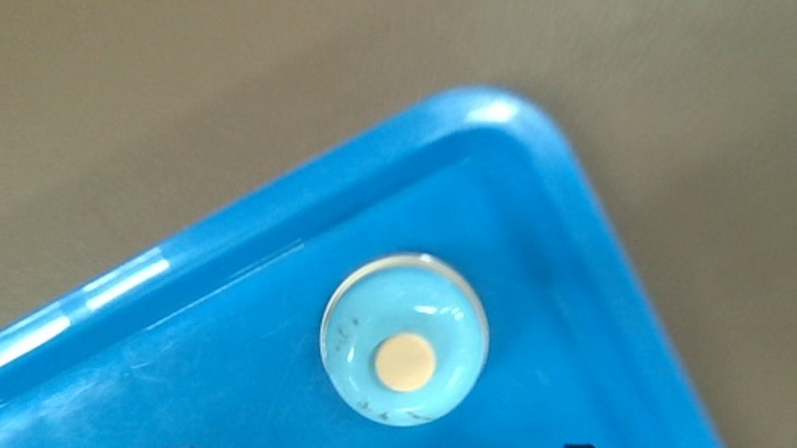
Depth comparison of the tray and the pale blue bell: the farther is the tray.
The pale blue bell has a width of 0.060 m.
